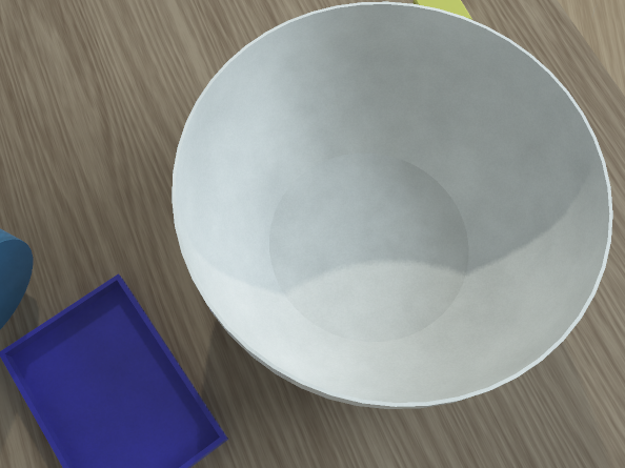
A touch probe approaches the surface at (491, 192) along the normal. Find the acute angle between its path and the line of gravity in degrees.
49°
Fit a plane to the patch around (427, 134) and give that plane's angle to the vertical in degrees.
42°
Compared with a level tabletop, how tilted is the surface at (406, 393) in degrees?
66°
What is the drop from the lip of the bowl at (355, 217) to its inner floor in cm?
7.5 cm
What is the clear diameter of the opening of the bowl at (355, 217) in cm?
16.6 cm
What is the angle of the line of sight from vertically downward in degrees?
20°
